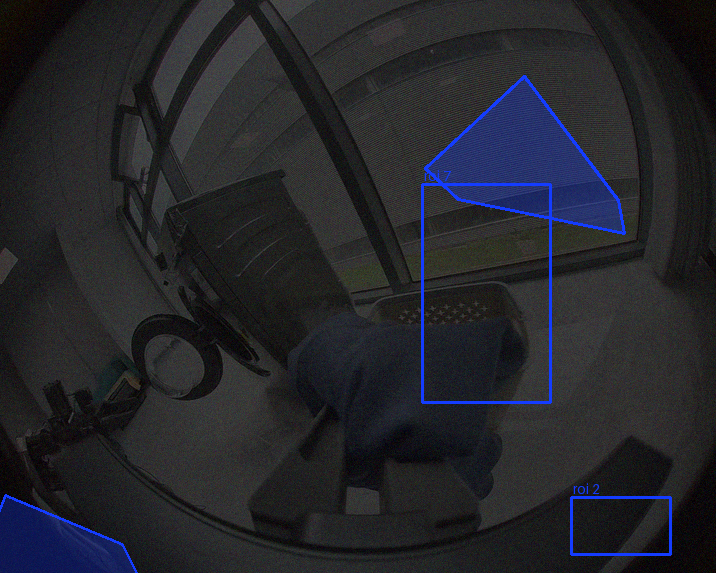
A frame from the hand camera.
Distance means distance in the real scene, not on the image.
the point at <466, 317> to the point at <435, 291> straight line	0.120m
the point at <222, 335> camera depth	0.716m
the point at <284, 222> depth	0.567m
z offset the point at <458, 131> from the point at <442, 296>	0.113m
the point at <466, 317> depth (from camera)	0.493m
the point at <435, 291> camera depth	0.491m
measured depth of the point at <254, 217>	0.477m
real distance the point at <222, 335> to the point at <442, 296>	0.857m
